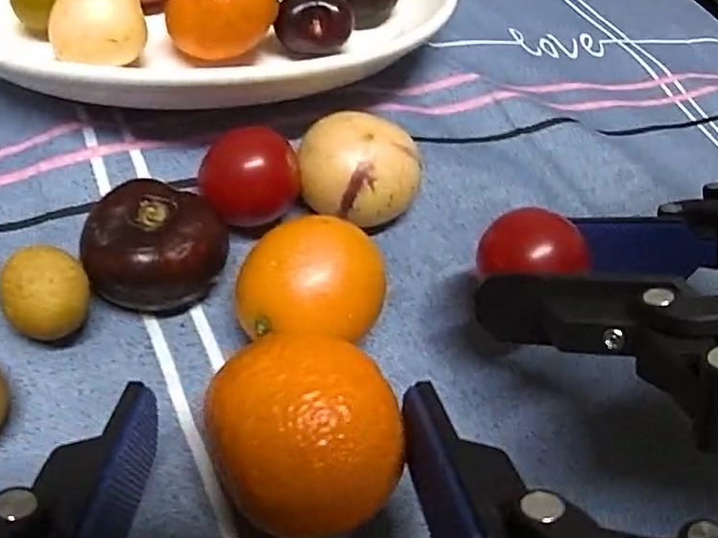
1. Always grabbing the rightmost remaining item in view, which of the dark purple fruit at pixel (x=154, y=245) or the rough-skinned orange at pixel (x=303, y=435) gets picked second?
The dark purple fruit.
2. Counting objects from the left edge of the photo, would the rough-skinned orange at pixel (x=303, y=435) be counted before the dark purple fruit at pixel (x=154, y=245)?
No.
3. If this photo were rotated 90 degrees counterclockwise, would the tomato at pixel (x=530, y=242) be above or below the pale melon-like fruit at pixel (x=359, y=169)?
Above.
